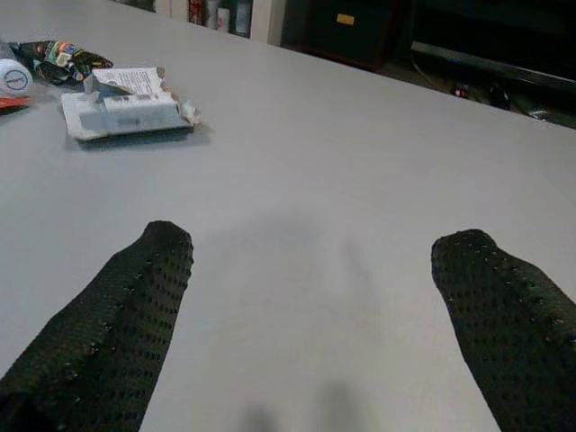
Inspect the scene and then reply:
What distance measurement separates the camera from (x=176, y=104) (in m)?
0.30

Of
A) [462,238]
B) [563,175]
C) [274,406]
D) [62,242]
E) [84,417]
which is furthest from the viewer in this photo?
[563,175]

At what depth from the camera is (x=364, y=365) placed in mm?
175

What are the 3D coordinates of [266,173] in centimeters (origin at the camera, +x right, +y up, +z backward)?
(-1.7, 3.1, -30.5)

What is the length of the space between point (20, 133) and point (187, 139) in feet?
0.43

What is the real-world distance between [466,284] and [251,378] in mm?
112

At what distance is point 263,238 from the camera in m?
0.24

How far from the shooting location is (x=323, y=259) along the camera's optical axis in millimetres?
231

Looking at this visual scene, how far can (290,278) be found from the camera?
0.21 meters

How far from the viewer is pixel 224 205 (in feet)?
0.86

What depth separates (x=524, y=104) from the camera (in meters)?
0.97

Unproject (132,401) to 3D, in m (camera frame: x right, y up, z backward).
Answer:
(-0.028, -0.035, -0.067)

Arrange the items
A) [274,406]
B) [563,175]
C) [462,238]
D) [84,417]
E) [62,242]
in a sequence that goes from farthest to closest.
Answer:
[563,175] > [62,242] > [274,406] > [462,238] > [84,417]

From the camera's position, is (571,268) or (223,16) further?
(223,16)

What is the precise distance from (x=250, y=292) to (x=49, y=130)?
0.773 feet

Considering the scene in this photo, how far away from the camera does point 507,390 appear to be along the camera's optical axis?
7.1 cm

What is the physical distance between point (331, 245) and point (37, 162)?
221mm

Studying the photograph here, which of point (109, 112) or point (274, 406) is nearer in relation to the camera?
point (274, 406)

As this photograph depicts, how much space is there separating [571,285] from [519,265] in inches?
8.97

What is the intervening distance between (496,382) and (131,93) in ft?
1.14

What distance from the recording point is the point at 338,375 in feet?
0.56

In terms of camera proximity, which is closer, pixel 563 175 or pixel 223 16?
pixel 563 175

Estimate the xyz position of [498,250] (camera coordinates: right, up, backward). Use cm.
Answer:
(4.7, -0.9, -8.1)
